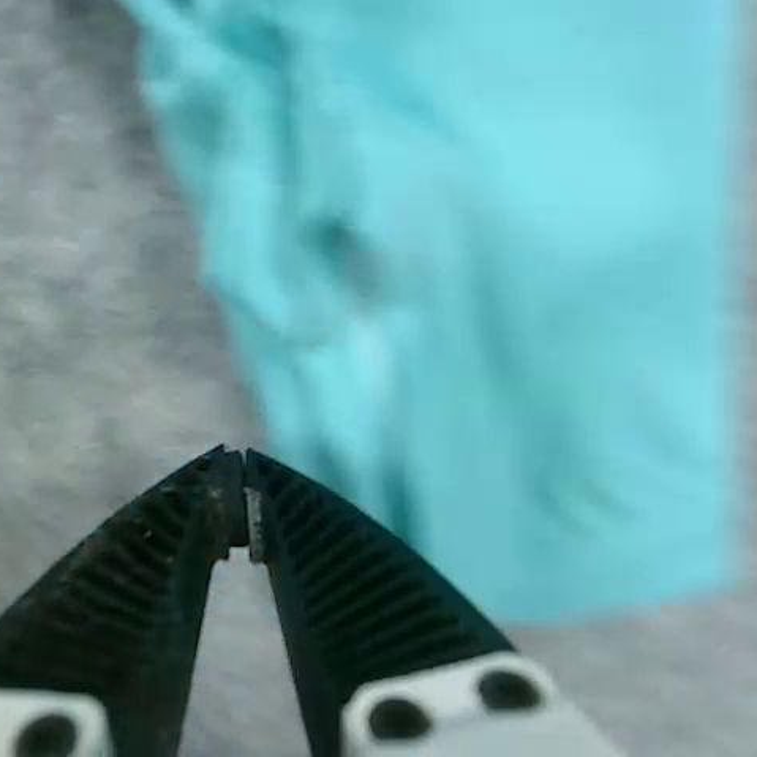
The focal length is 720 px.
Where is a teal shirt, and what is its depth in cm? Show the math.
Position in the image: (512, 297)
Endpoints: (223, 311), (737, 311)
Apparent span = 737 - 223 = 514 px
Physical span ≈ 13.0 cm
Depth = focal length * physical span / apparent span = 720 * 13.0 / 514 = 18.2 cm
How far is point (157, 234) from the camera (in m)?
0.154
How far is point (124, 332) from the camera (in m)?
0.161
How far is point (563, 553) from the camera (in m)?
0.205
